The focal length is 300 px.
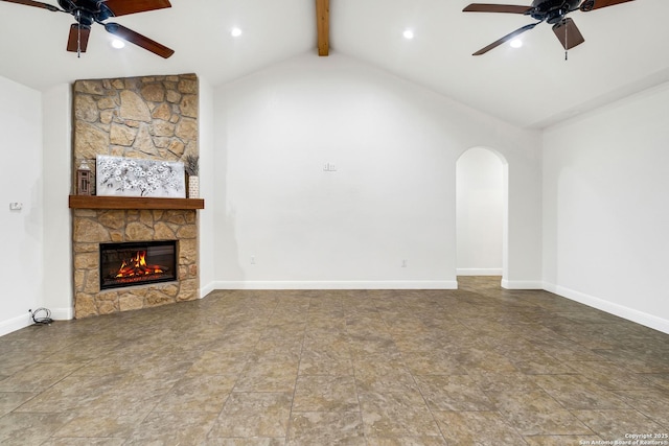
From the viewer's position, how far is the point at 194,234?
13.9ft

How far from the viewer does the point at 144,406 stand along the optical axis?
1857 mm

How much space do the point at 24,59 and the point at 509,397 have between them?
5059mm

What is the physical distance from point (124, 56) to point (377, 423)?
436cm

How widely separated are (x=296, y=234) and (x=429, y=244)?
7.04ft

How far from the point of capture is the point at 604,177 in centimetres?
373

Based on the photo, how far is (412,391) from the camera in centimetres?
203

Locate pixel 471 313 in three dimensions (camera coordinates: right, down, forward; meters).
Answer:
(1.68, 1.11, 3.64)

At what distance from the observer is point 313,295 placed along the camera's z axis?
446cm

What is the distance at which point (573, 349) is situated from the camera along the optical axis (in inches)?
105

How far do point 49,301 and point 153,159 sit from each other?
2003mm

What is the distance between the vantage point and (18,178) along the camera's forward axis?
3.12m

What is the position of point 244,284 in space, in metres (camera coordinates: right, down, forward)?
(-1.44, 0.98, 4.75)

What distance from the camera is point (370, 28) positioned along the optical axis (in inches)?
156

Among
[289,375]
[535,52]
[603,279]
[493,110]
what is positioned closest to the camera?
[289,375]

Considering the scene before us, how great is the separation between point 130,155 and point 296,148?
2241 millimetres

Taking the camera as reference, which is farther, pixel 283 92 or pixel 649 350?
pixel 283 92

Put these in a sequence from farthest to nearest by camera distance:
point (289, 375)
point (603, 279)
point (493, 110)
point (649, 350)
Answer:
point (493, 110), point (603, 279), point (649, 350), point (289, 375)

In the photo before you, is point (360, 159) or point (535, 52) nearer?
point (535, 52)

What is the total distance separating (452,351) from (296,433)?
1.60 metres

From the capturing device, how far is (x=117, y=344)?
279cm

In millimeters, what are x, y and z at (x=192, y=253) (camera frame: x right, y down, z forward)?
(-2004, 429, 4223)

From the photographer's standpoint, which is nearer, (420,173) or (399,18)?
(399,18)
